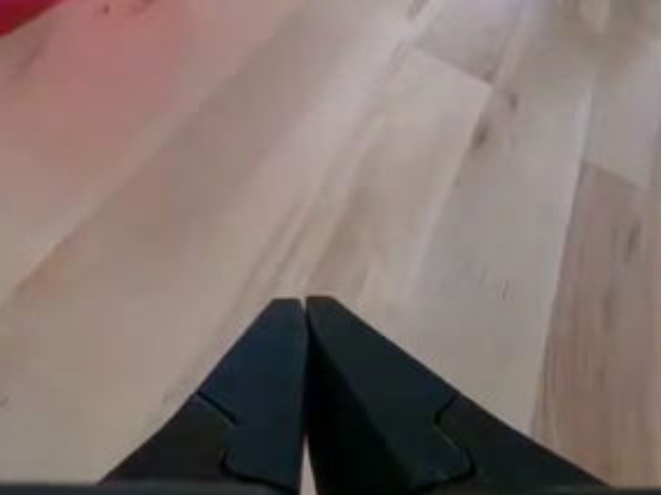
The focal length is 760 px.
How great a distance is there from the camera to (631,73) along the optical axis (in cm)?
39.0

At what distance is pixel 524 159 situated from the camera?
0.304 meters

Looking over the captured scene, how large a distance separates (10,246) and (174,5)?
141 mm

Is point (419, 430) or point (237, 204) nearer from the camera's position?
point (419, 430)

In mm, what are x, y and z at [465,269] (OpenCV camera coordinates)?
(42, 7, 249)

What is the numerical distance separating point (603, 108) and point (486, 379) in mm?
185

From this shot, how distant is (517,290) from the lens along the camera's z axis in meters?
0.251

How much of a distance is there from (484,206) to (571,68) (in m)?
0.135

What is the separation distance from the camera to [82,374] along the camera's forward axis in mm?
175

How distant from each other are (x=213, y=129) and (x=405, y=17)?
142 millimetres

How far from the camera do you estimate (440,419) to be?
7.1cm

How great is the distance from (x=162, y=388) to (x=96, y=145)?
85 mm

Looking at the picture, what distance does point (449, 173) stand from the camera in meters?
0.280

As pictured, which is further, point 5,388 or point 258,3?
point 258,3

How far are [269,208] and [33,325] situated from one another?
0.083 m

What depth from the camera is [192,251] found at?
8.37 inches

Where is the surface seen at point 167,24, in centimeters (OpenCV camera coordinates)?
(-6.3, -8.6, 28.1)

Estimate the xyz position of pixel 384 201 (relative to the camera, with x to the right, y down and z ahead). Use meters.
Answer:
(0.017, -0.016, 0.257)

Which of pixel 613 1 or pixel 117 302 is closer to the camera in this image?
pixel 117 302

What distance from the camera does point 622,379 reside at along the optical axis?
24.1 cm

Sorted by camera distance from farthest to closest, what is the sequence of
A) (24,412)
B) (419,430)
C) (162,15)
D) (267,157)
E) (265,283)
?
(162,15)
(267,157)
(265,283)
(24,412)
(419,430)

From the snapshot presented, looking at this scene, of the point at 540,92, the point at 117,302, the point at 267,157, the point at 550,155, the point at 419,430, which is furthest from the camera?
the point at 540,92

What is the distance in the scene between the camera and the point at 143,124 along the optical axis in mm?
239
